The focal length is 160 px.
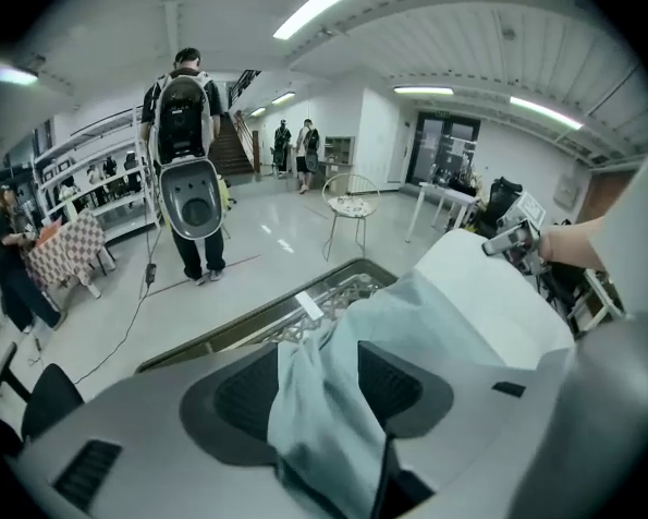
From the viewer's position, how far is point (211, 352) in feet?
0.78

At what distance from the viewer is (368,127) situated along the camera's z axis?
9.793ft

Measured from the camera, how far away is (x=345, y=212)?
4.578 ft

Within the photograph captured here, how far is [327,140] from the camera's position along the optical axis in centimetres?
352.1

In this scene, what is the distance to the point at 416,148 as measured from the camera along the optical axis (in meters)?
4.26

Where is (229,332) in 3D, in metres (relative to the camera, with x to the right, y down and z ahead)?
(-0.181, 0.138, 0.273)

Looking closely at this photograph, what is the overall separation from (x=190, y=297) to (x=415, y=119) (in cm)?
650.2

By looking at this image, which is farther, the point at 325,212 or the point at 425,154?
the point at 425,154

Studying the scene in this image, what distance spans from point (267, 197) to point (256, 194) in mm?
336

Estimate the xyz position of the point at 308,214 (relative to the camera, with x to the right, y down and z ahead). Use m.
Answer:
(-0.243, -0.722, 2.559)

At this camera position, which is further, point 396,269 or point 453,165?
point 453,165

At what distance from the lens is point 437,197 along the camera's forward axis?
13.361ft

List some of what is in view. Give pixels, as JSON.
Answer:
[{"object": "pillowcase", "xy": [327, 419]}, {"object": "backpack", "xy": [186, 124]}]

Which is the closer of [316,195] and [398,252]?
[398,252]

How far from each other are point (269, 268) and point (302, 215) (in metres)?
1.32

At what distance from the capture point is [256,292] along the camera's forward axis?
1.19m

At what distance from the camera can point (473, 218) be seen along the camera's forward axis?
210.7 cm

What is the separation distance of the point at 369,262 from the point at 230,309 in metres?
1.04
